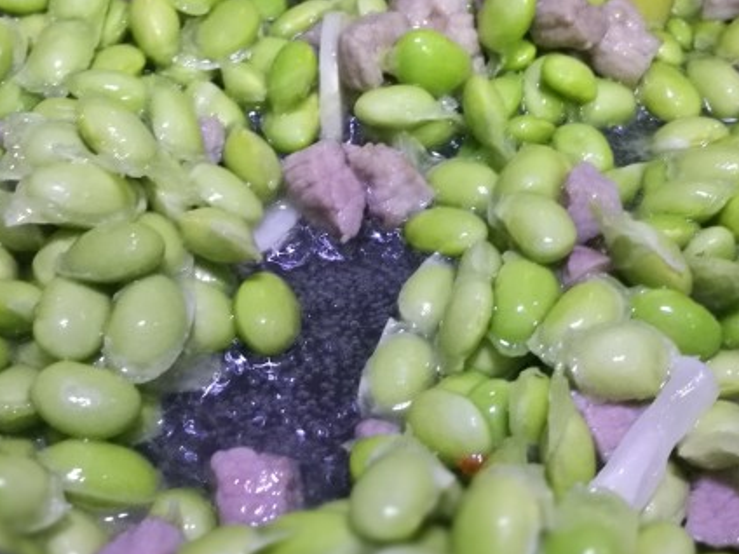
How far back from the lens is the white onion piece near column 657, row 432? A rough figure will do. It's 24 centimeters away.
